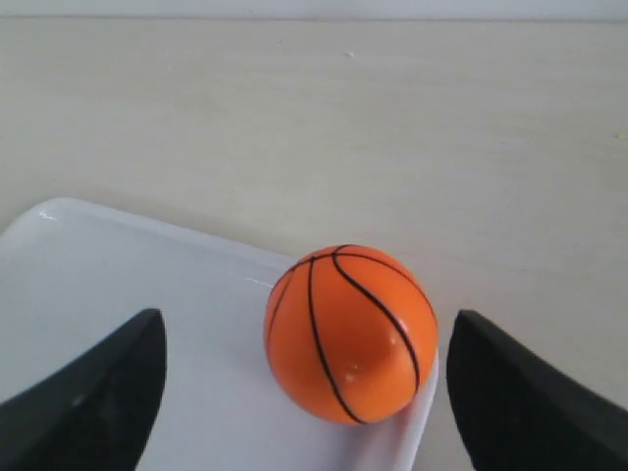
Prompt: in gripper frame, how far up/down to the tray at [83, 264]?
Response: Down: 1.9 in

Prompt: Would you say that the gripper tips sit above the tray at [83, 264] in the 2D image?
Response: No

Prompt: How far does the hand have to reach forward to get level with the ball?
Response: 0.4 in

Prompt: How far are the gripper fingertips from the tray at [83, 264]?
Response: 7.7 in

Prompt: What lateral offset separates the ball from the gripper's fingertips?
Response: Right: 0.4 in

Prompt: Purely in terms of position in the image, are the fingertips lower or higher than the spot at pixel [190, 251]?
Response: Lower

